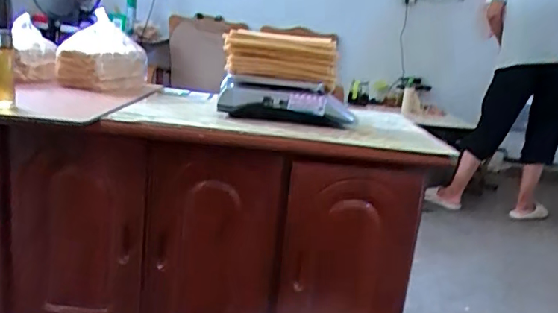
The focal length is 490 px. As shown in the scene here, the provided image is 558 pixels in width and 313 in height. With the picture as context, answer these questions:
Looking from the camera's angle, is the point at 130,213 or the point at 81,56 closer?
the point at 130,213

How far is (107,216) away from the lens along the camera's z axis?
110.4 cm

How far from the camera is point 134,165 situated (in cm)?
105.1

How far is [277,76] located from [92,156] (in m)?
0.477

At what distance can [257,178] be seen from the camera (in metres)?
1.158

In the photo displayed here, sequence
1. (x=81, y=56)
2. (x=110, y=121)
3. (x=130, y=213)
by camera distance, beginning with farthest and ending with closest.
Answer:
(x=81, y=56)
(x=130, y=213)
(x=110, y=121)

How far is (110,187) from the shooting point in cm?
107.0

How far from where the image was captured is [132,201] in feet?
3.592

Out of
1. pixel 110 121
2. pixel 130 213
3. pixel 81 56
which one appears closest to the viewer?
pixel 110 121

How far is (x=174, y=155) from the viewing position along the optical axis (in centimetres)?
104.9

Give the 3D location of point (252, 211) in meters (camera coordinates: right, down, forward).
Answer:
(-0.065, 0.135, 1.208)

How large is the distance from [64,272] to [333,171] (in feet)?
2.178

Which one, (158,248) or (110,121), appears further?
(158,248)

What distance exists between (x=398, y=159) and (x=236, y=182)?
0.373 metres

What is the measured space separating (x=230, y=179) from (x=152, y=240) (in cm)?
23.6

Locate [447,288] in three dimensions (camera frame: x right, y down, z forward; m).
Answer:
(0.689, 0.537, 2.007)

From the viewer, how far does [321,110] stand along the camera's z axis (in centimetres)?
122.8

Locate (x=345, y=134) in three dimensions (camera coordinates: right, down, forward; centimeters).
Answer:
(15.3, -5.1, 113.9)

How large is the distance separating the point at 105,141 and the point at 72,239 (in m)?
0.264

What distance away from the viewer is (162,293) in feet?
3.880

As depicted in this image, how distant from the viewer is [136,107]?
111.1 cm

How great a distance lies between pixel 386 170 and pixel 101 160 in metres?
0.613
